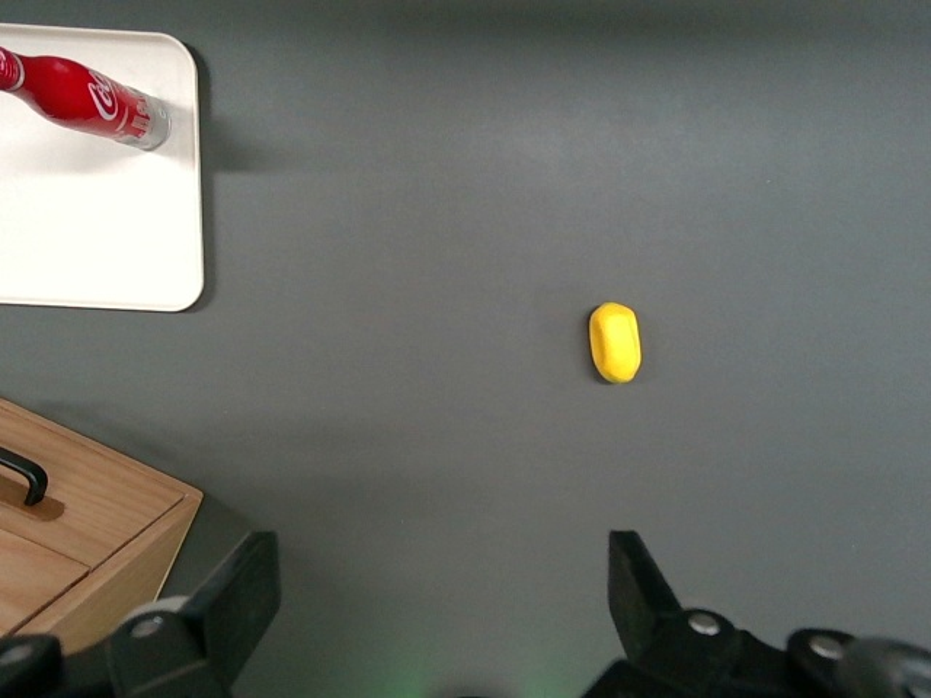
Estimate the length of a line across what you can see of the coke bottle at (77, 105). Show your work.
Real size ~ 5.2 cm
Endpoints: (69, 127), (92, 69)
Apparent size = sqrt((92 - 69)**2 + (127 - 69)**2) = 62 px
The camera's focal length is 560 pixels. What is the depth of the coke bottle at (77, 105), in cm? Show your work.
Depth = focal length * real size / apparent size = 560 * 5.2 / 62 = 47.0 cm
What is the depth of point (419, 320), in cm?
58.9
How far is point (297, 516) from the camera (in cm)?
62.6
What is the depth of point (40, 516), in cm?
47.2
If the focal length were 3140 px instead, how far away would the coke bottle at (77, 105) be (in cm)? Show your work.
Depth = focal length * real size / apparent size = 3140 * 5.2 / 62 = 263.4 cm
